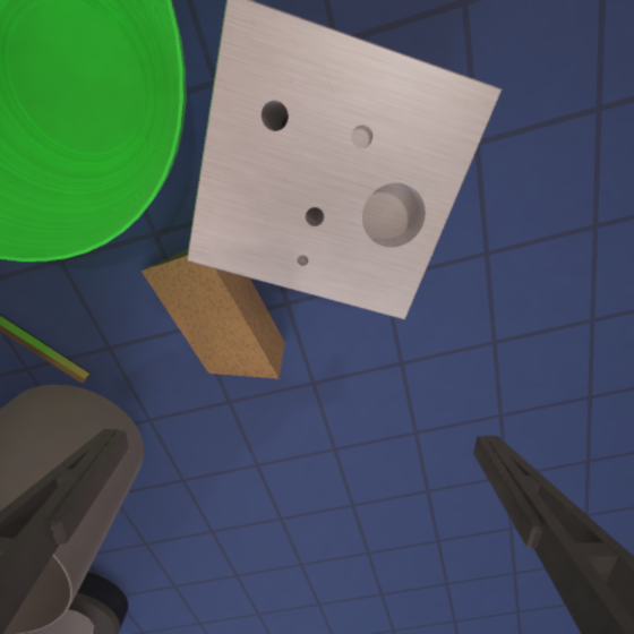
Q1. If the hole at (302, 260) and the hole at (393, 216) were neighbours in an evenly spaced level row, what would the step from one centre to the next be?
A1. 0.037m

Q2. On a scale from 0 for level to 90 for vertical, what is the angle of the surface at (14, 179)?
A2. 54°

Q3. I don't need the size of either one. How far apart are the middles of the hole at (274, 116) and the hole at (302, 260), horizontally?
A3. 0.049m

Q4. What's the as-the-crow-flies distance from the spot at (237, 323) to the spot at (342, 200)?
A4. 0.091m

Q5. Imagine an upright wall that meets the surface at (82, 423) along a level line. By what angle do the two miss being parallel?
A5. 2°

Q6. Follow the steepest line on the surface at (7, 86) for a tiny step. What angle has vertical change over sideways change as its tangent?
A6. 47°

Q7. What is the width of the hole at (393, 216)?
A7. 0.023m

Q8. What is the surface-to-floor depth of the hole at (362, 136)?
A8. 0.003m

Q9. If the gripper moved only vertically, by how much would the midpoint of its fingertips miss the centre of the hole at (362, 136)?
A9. 0.075m

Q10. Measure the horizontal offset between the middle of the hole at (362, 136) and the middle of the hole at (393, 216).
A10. 0.029m

